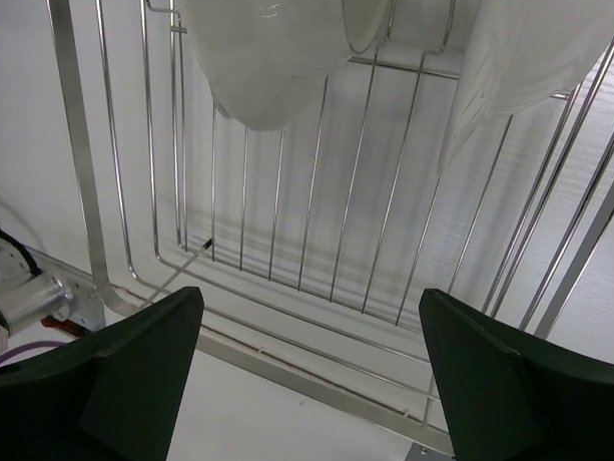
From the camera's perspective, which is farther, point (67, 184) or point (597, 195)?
point (67, 184)

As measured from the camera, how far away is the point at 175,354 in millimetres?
121

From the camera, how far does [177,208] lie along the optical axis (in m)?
0.39

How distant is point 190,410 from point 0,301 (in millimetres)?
268

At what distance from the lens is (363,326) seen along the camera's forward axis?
360 millimetres

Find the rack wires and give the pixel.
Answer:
(307, 244)

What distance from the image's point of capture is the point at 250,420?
48.1 centimetres

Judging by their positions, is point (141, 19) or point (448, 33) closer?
point (448, 33)

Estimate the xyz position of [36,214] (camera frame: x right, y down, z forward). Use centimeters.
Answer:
(-34.1, -1.9, 49.9)

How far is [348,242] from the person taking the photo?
0.33 meters

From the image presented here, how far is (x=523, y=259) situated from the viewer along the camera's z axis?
28.1 cm

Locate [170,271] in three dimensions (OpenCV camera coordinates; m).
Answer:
(-0.151, 0.045, 0.439)

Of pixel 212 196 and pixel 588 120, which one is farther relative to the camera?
pixel 212 196

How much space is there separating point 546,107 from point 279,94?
17.6cm

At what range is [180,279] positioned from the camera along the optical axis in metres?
0.44

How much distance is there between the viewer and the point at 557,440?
0.211ft

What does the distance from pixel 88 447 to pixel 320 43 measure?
14.7 cm

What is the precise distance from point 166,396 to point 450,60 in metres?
0.25
